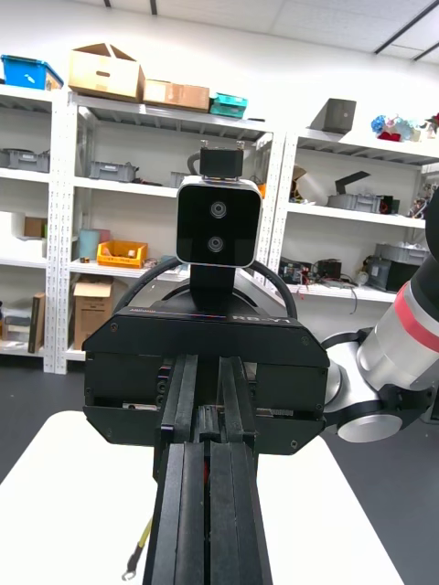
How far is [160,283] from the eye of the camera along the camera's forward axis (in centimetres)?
283.9

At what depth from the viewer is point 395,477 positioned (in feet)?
6.133

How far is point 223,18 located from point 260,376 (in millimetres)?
3088

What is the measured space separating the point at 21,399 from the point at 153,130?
2.077 m

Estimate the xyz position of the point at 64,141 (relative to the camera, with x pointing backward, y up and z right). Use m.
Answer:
(-2.253, 0.951, -0.961)

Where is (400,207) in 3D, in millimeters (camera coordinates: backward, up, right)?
(-2927, 692, 1507)

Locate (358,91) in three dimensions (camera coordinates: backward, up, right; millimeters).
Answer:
(-2822, 1587, 1124)

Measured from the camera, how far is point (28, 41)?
2.503 m

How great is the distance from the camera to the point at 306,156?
281.1cm

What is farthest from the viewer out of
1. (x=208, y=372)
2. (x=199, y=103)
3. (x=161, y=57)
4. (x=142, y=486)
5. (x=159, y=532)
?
(x=161, y=57)

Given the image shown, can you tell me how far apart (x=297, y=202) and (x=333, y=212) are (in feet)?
0.901

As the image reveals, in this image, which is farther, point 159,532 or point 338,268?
point 338,268

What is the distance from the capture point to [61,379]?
2442mm

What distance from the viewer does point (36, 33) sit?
2.498 meters

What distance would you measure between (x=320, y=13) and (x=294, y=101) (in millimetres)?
561

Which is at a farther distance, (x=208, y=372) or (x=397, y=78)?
(x=397, y=78)

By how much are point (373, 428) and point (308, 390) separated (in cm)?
31.0

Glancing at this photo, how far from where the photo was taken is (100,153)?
2711mm

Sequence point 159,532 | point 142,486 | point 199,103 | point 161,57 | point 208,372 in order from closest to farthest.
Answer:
1. point 159,532
2. point 208,372
3. point 142,486
4. point 199,103
5. point 161,57

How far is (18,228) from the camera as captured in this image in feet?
8.338

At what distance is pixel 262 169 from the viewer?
2.703m

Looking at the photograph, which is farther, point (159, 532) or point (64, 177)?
point (64, 177)

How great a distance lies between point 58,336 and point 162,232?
3.637 ft
